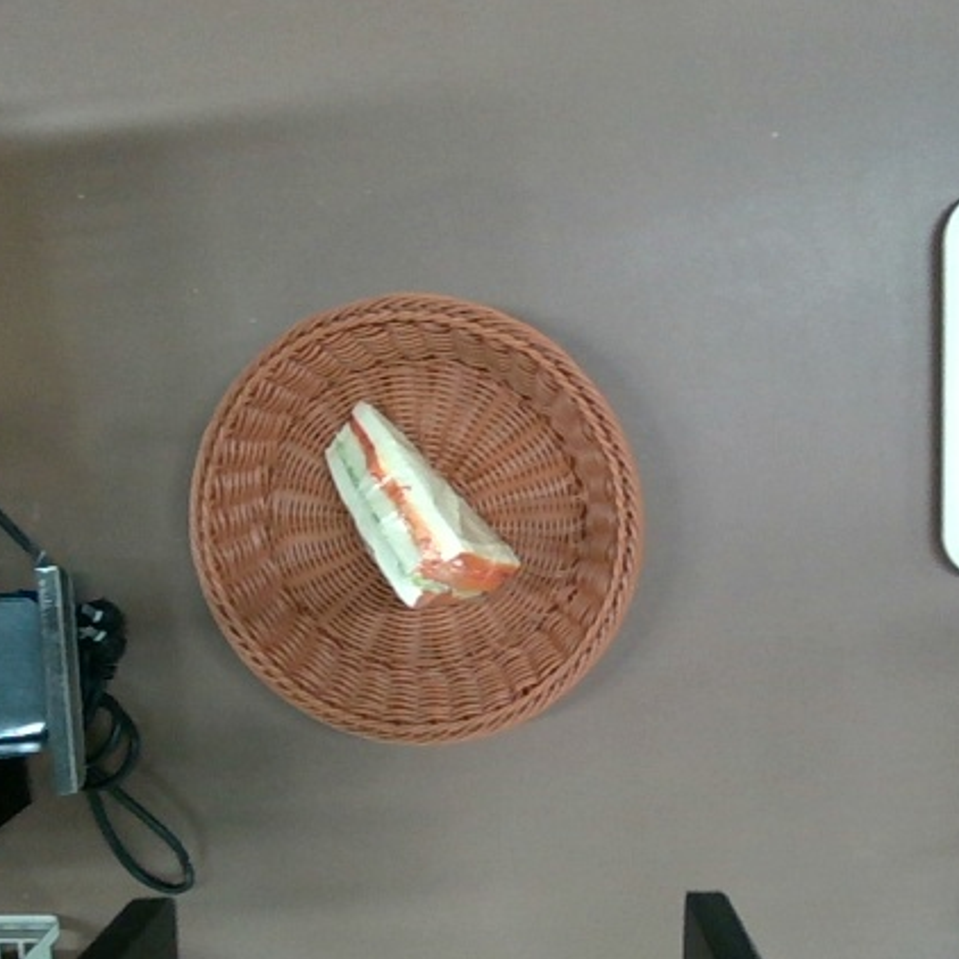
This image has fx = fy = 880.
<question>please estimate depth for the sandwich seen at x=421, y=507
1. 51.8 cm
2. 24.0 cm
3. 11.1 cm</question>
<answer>1</answer>
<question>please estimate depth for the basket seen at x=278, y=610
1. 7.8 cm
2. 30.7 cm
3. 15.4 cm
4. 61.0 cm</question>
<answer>4</answer>
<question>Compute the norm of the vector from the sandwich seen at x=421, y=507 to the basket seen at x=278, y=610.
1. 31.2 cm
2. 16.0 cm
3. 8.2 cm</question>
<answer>2</answer>
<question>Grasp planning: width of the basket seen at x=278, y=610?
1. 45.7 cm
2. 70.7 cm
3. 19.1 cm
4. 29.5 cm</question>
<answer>4</answer>
